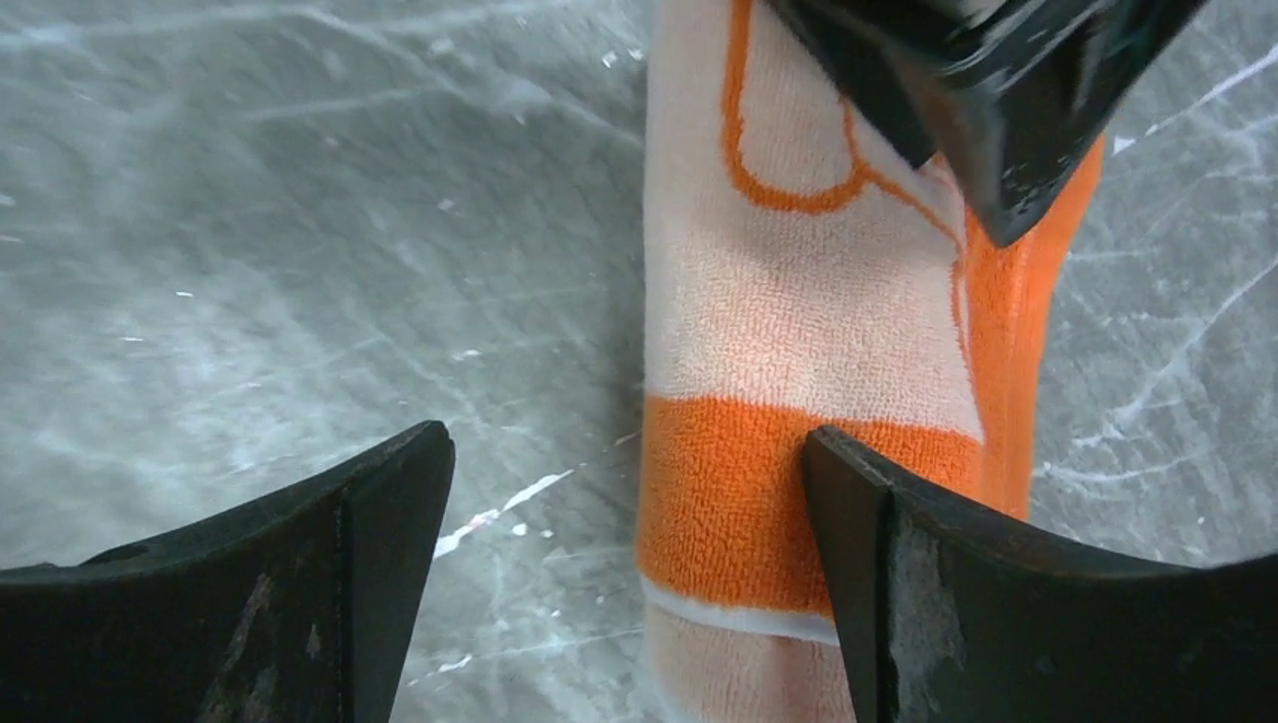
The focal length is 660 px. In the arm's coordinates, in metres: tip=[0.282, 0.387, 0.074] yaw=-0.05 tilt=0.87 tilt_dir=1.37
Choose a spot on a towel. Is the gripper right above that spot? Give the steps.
Towel: at (844, 315)
Going straight down, the gripper lands at: (599, 413)
Error right in the picture ≈ 0.051 m
Error up in the picture ≈ 0.029 m
Picture right, in the arm's axes = (cos(yaw), sin(yaw)) = (cos(-0.05), sin(-0.05)) = (0.999, -0.050)
Picture up, in the arm's axes = (-sin(yaw), cos(yaw)) = (0.050, 0.999)
Move = error right × picture right + error up × picture up = 0.051 × (0.999, -0.050) + 0.029 × (0.050, 0.999) = (0.052, 0.026) m
Goal = tip + move = (0.282, 0.387) + (0.052, 0.026) = (0.334, 0.413) m
Length of the move = √(0.052² + 0.026²) = 0.058 m
Lined up (within 0.02 m)? 0.058 ≥ 0.02, so no
